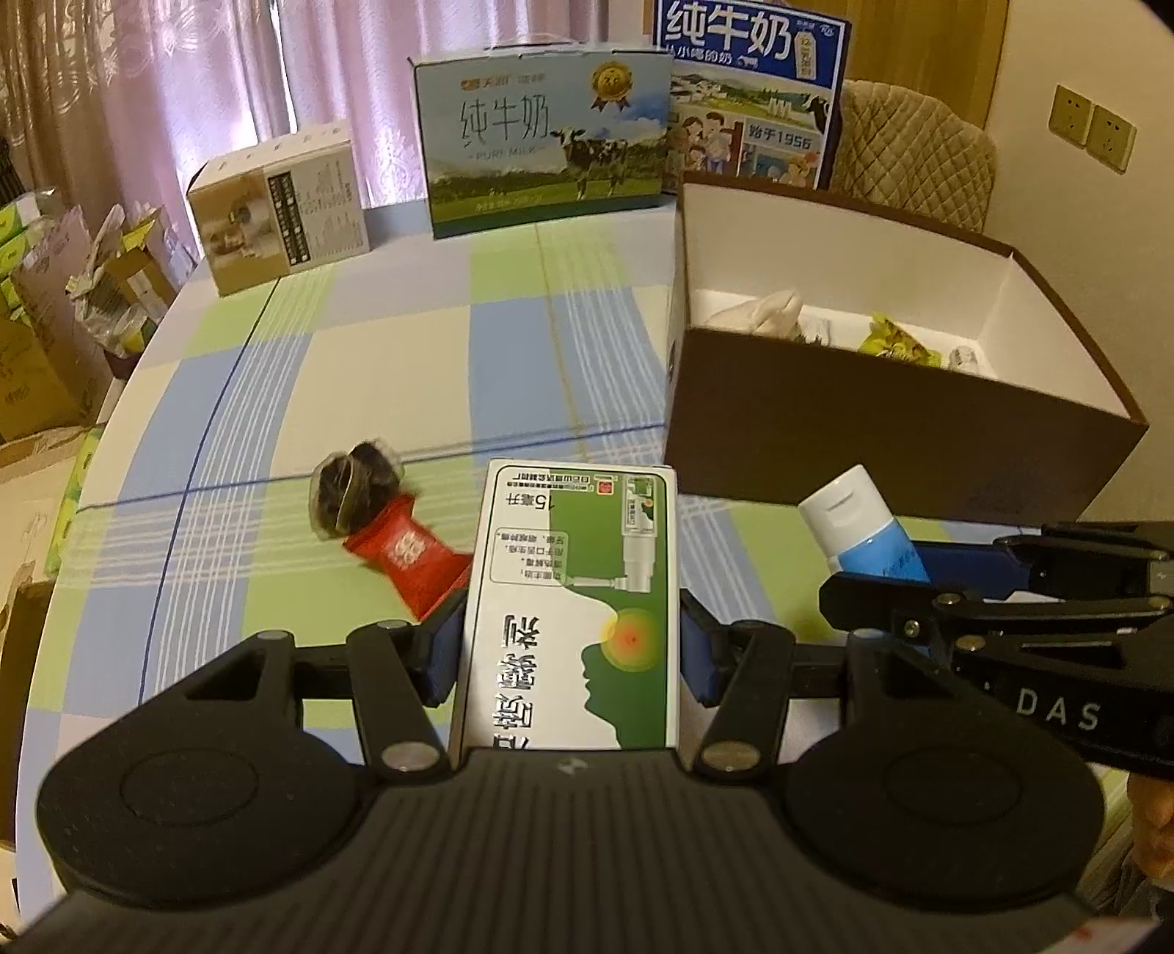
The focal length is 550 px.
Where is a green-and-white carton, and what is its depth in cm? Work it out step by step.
Position in the image: (573, 588)
Opposite edges: (466, 609), (680, 612)
Size in the image = sqrt((680 - 466)^2 + (612 - 609)^2) = 214 px
Actual size: about 5.4 cm
Distance = focal length * actual size / size in the image = 550 * 5.4 / 214 = 13.9 cm
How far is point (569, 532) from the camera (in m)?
0.144
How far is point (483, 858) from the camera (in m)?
0.044
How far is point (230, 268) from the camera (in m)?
0.478
